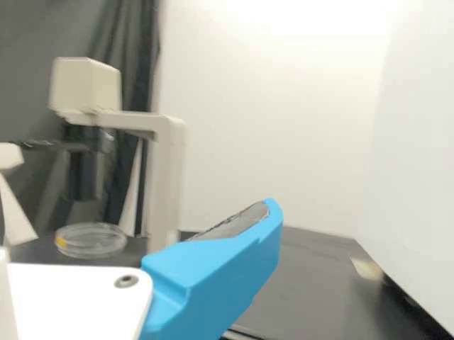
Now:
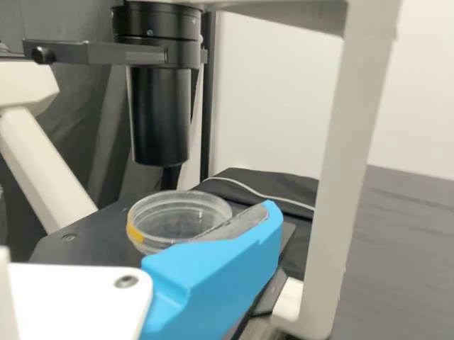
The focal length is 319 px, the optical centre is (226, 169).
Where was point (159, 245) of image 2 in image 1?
[73, 247]
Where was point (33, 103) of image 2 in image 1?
[5, 169]
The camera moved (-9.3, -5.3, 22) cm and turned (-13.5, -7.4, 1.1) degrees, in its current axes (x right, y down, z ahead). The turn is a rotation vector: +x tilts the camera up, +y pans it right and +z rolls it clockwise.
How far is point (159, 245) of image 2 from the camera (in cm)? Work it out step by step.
Same point in image 1: (73, 247)
Lens distortion: small
Corrected for the turn = (73, 247) rotated by (13.5, 7.4, -1.1) degrees = (125, 171)
Disparity in y = 171 - 245 = -74 px
Pixels from centre = 171 - 169 = 2 px
Depth = (focal length * move down - pixels from centre * move ahead) / disparity = (319 * (-5.3) - 2 * 22) / (-74) = (-1690.7 - 44) / (-74) = -1734.7 / (-74) = 23.4 cm
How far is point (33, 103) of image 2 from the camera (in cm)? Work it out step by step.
Same point in image 1: (5, 169)
Lens distortion: small
Corrected for the turn = (5, 169) rotated by (13.5, 7.4, -1.1) degrees = (56, 99)
Disparity in x = 56 - 33 = 23 px
Pixels from centre = 56 - 226 = -170 px
Depth = (focal length * move right - pixels from centre * move ahead) / disparity = (319 * (-9.3) - (-170) * 22) / 23 = (-2966.7 - (-3740)) / 23 = 773.3 / 23 = 33.6 cm
